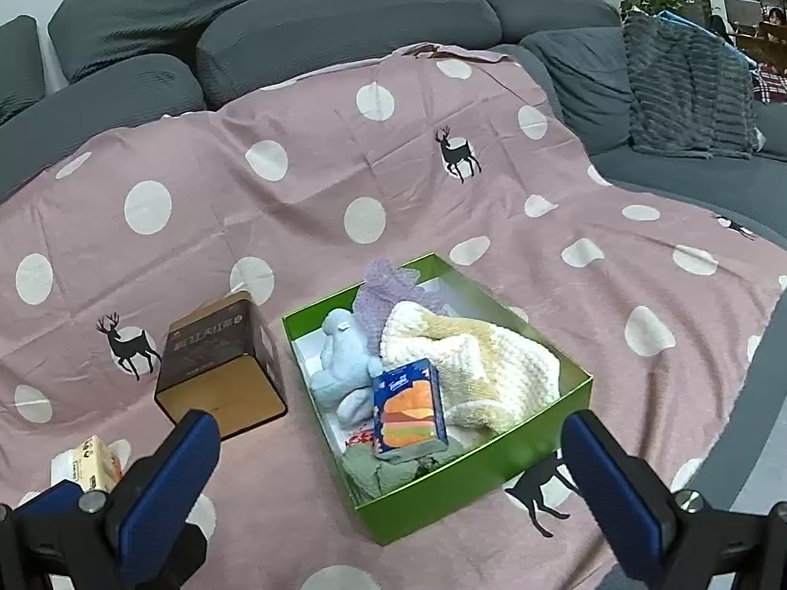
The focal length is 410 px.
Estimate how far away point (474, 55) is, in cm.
69.8
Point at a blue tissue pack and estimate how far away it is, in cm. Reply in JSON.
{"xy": [410, 412], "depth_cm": 29.4}
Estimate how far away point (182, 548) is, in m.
0.10
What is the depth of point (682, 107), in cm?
83.0
